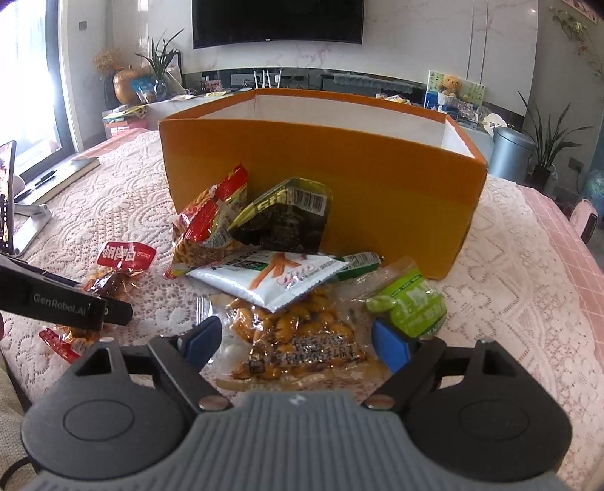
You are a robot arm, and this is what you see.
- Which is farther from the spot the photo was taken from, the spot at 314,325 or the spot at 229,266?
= spot at 229,266
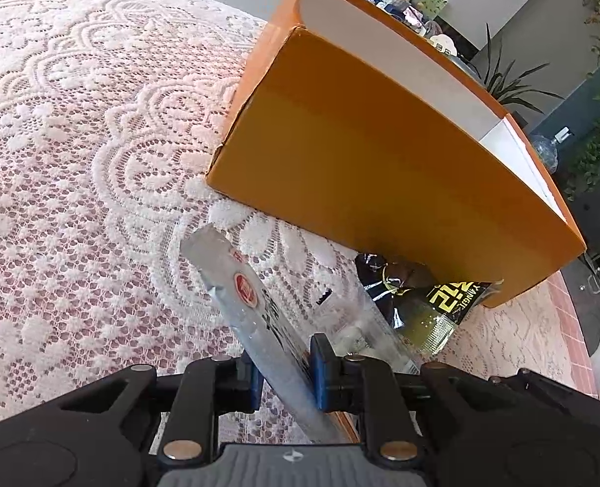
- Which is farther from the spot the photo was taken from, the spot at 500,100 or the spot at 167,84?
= spot at 500,100
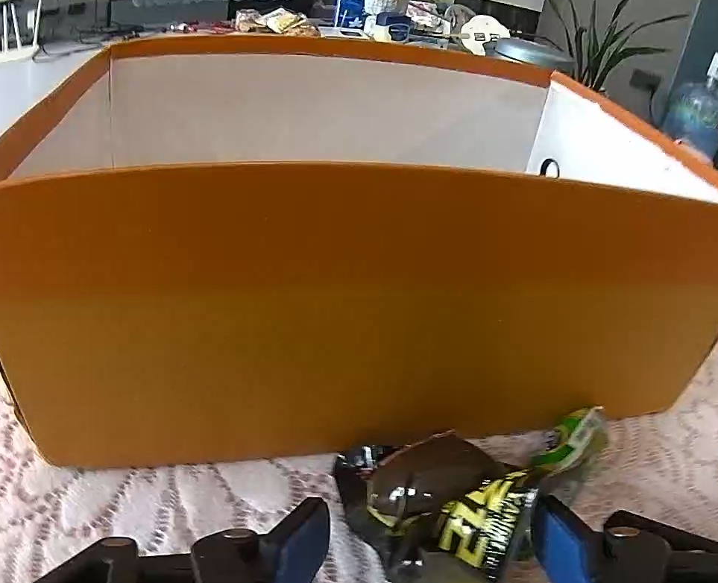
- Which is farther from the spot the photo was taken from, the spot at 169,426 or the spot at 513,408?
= spot at 513,408
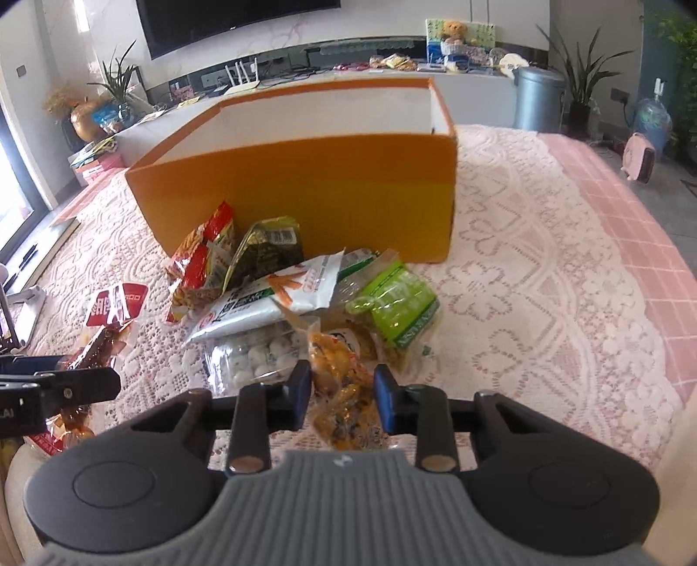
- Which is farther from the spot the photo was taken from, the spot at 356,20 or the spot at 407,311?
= spot at 356,20
